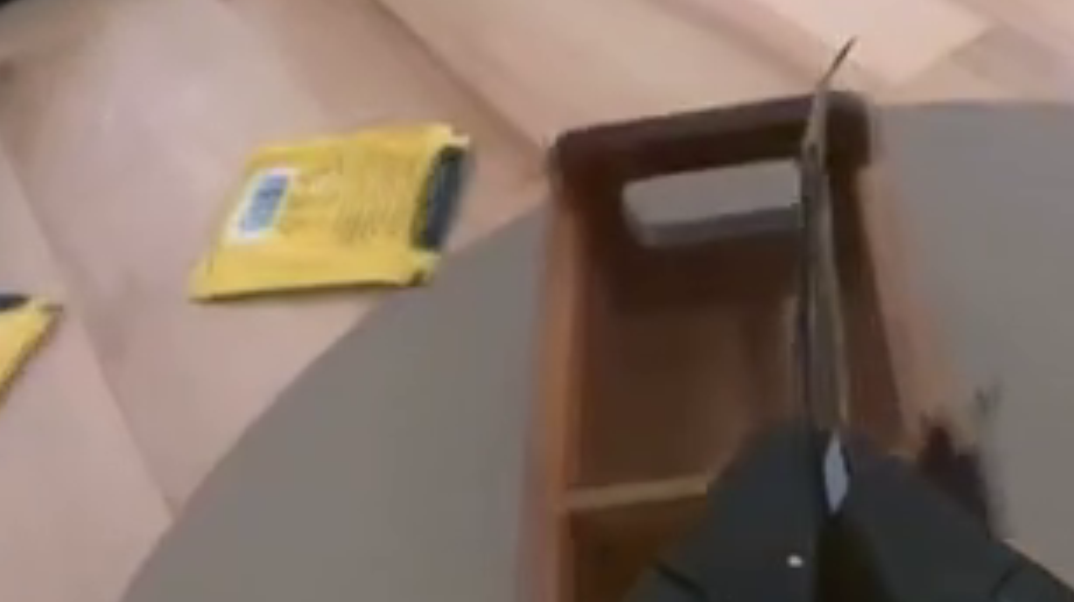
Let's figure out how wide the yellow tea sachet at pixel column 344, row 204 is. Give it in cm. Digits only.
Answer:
7.1
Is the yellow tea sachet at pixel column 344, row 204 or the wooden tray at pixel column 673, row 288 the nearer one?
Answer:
wooden tray
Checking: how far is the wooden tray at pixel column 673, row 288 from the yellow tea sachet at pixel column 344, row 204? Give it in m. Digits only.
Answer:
0.120
